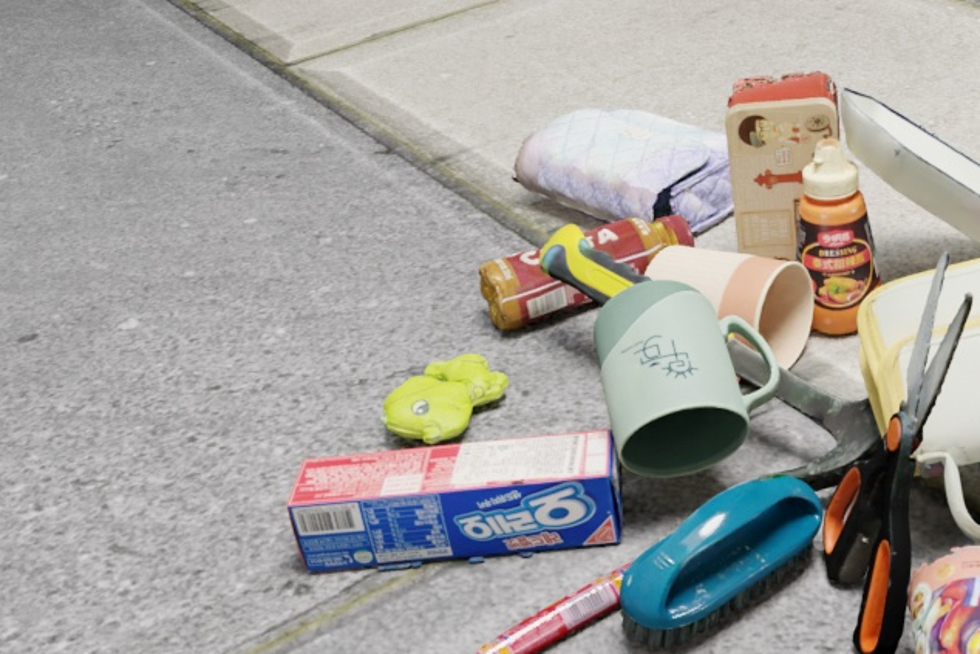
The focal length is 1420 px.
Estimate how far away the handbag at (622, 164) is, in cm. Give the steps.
Edge pixels: (516, 156), (730, 185)
Actual size across the line of sight ~ 19.6 cm
Apparent size = sqrt((730 - 516)**2 + (185 - 156)**2) = 216 px
Distance = focal length * actual size / apparent size = 1420 * 19.6 / 216 = 128.9 cm
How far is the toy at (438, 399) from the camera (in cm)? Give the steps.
Edge pixels: (398, 437), (485, 358)
Actual size across the line of sight ~ 8.6 cm
Apparent size = sqrt((485 - 398)**2 + (437 - 358)**2) = 118 px
Distance = focal length * actual size / apparent size = 1420 * 8.6 / 118 = 103.5 cm
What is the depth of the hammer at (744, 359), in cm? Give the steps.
Edge pixels: (539, 250), (874, 448)
Actual size across the line of sight ~ 26.8 cm
Apparent size = sqrt((874 - 539)**2 + (448 - 250)**2) = 389 px
Distance = focal length * actual size / apparent size = 1420 * 26.8 / 389 = 97.8 cm
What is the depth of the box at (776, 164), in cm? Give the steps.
Edge pixels: (777, 77), (794, 259)
Actual size across the line of sight ~ 14.4 cm
Apparent size = sqrt((794 - 777)**2 + (259 - 77)**2) = 183 px
Distance = focal length * actual size / apparent size = 1420 * 14.4 / 183 = 111.7 cm
